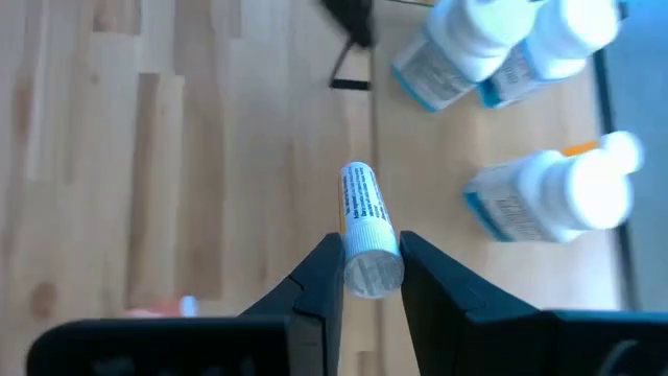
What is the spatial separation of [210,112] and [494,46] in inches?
11.14

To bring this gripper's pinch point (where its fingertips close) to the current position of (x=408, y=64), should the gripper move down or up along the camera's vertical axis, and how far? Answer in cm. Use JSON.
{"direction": "up", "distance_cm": 9.9}

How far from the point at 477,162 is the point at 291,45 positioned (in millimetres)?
253

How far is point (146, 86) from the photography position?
342 millimetres

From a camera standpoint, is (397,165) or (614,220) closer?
(614,220)

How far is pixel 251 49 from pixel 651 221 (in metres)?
0.467

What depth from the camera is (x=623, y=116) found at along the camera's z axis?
0.376 metres

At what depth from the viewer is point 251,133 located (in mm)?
362

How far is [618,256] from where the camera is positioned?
0.889 ft

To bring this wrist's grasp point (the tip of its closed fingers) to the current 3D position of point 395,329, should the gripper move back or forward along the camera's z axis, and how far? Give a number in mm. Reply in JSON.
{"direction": "forward", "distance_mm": 109}

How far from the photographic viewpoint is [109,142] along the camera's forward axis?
327mm

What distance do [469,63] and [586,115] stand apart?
0.547 feet

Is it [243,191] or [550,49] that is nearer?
[550,49]

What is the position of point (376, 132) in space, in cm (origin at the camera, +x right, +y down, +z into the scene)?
(2.5, -3.9, 23.5)

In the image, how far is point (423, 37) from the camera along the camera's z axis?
197 mm

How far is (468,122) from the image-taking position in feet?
0.830

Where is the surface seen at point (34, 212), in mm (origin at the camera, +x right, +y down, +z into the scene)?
(-280, 22, 306)

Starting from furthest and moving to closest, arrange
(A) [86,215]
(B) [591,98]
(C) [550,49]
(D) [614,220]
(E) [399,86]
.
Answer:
(A) [86,215], (B) [591,98], (E) [399,86], (C) [550,49], (D) [614,220]

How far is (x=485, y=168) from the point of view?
24.4 cm

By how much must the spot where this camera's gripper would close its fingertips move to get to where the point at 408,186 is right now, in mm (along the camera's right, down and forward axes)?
(36, -20, 125)

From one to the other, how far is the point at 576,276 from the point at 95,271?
1.359 ft

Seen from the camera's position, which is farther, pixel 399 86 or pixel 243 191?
pixel 243 191

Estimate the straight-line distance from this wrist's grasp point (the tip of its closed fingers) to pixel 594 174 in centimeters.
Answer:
13.5

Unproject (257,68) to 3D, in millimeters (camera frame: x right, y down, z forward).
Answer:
(-92, -133, 372)

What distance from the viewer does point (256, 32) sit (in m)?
0.377

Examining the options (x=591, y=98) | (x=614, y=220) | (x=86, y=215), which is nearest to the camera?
(x=614, y=220)

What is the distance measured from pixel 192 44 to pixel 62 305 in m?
0.282
